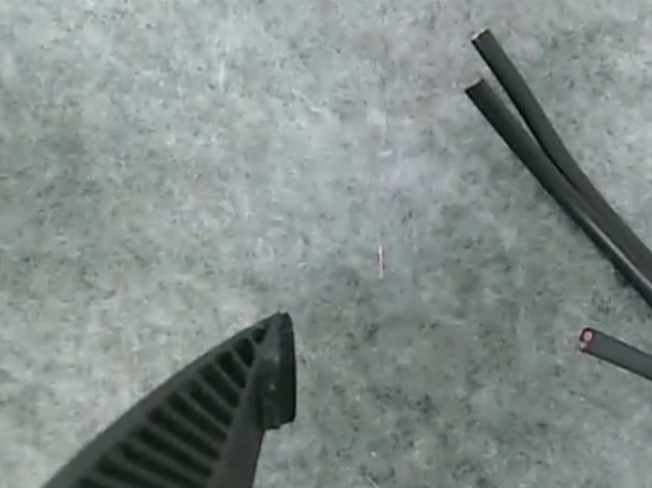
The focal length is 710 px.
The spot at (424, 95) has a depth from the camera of 168 millimeters.
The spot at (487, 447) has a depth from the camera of 159 millimeters.
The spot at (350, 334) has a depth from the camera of 159 millimeters.
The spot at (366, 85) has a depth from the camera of 167 millimeters.
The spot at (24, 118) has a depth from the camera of 159 millimeters.
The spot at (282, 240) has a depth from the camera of 161 millimeters.
